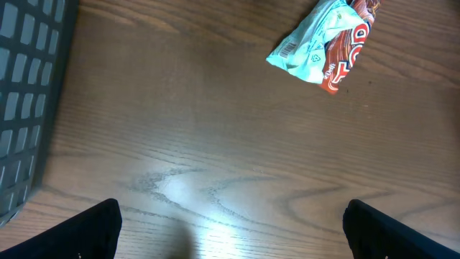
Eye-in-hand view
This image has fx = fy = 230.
the teal packet side relative to gripper (left/right)	right
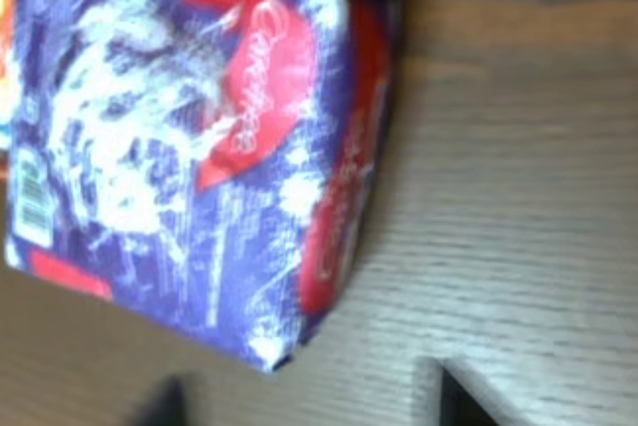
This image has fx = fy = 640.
the purple packet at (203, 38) side relative to gripper (left/right)	left
